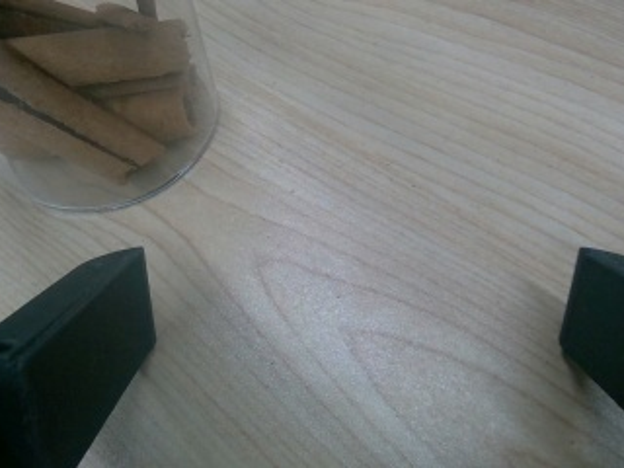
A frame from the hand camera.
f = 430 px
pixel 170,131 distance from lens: 14.4 centimetres.
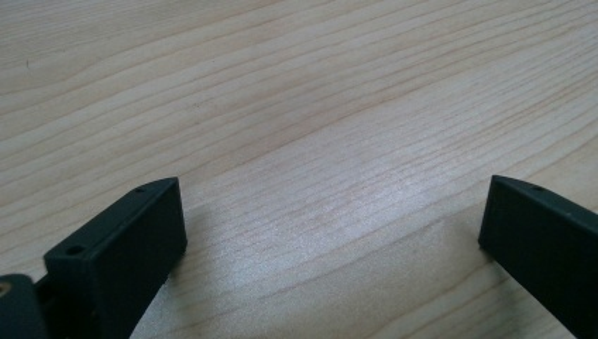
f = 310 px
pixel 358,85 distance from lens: 13.9 centimetres.
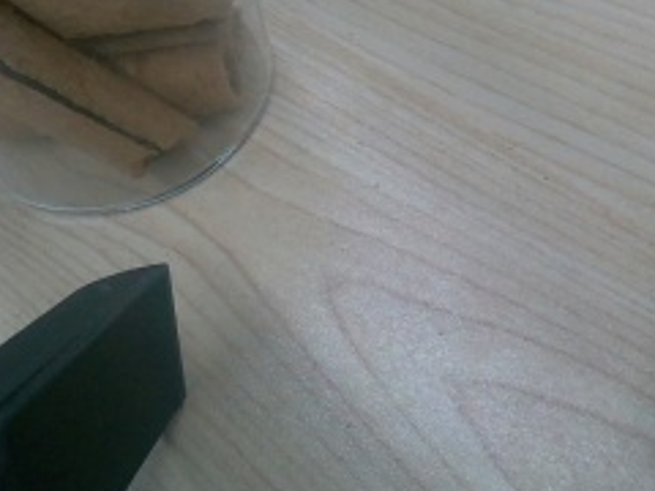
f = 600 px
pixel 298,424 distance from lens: 12.2 centimetres.
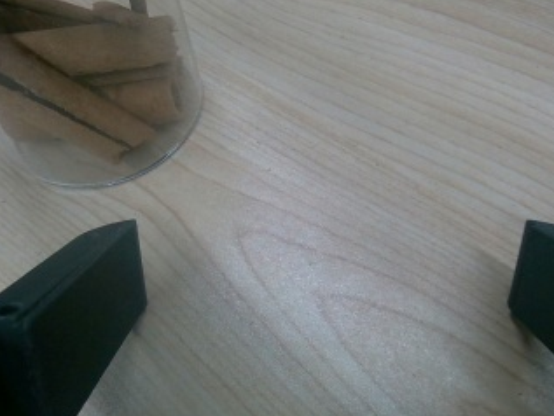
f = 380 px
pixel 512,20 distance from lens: 18.0 centimetres.
